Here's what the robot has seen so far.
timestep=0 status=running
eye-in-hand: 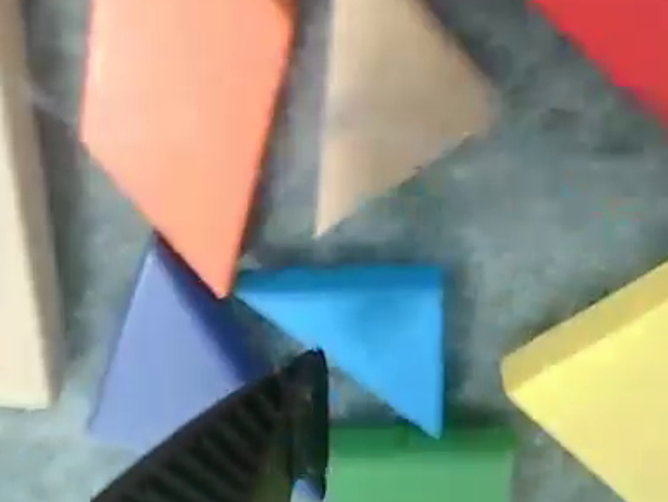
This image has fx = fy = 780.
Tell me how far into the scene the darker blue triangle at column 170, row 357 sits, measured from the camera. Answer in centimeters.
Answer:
13.7
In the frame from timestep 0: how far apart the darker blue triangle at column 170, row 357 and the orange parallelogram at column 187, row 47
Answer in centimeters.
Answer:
5.6
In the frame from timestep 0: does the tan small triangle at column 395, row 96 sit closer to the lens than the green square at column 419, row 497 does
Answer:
Yes.
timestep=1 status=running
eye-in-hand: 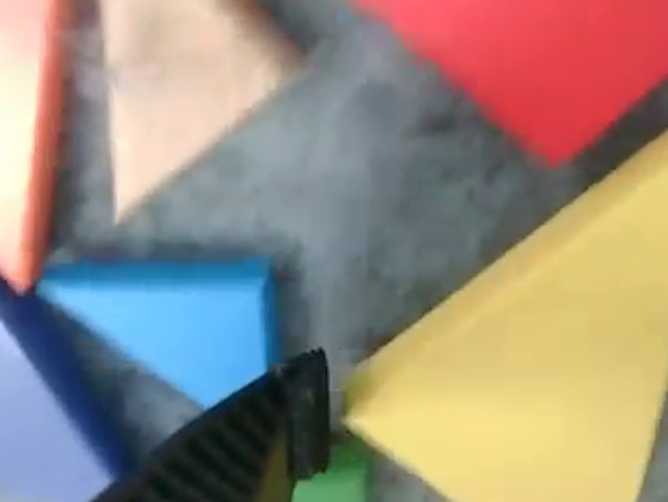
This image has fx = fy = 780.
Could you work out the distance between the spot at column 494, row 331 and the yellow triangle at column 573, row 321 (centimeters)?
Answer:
1.1
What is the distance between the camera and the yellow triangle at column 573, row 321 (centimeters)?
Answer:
10.2
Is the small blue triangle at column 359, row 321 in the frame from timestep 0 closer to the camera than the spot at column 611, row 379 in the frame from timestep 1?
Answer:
No.
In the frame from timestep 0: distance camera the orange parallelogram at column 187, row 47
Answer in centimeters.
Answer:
10.4
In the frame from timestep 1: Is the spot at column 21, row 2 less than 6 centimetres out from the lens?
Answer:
No.
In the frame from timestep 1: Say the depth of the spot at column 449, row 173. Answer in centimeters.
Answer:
11.1
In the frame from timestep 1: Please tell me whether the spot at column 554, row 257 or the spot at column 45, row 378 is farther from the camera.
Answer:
spot at column 45, row 378
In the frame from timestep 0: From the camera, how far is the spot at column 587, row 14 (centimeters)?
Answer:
9.6
